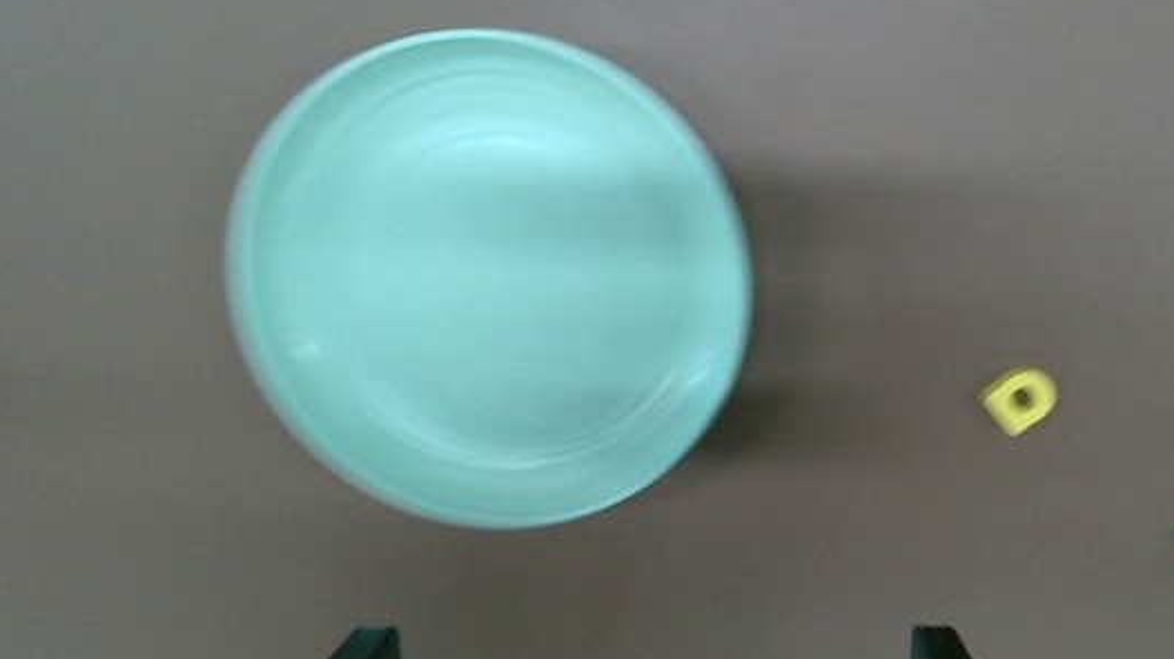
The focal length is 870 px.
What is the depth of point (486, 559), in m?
0.394
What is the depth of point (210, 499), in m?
0.385
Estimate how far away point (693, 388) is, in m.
0.352
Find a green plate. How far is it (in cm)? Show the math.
Position in the image: (488, 277)
Edge pixels: (226, 279), (751, 279)
Span in the image = 751 - 226 = 525 px
Actual span ≈ 20.1 cm
Distance from the camera = focal length × actual span / span in the image = 870 × 20.1 / 525 = 33.3 cm
